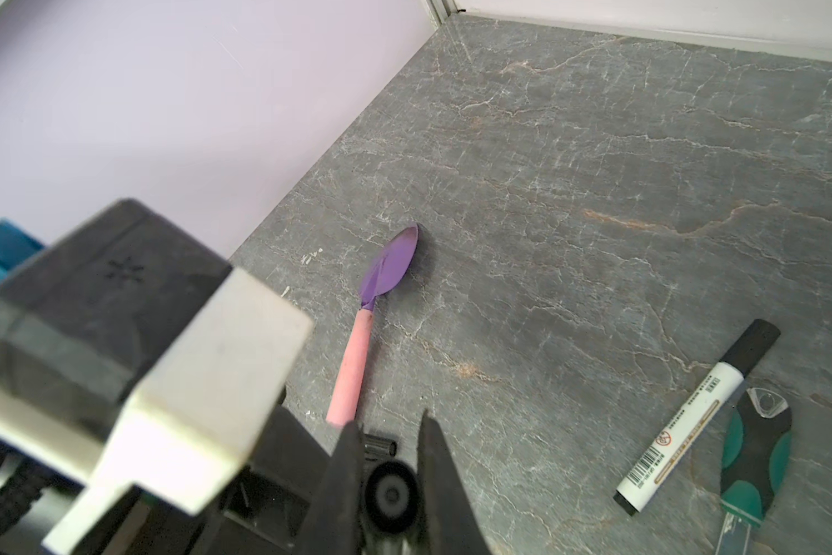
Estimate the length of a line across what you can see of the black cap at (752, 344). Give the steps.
Physical span ≈ 3.4 cm
Edge pixels: (734, 367), (769, 323)
Span in pixels = √((769 - 734)² + (367 - 323)²) = 56 px
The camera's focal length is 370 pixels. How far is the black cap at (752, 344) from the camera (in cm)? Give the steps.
Distance from the camera = focal length · physical span / span in pixels = 370 · 3.4 / 56 = 22.5 cm
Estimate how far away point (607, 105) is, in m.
0.365
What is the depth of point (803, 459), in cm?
19.7
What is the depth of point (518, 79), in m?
0.450
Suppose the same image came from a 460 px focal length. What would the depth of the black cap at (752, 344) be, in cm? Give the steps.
Distance from the camera = focal length · physical span / span in pixels = 460 · 3.4 / 56 = 27.9 cm
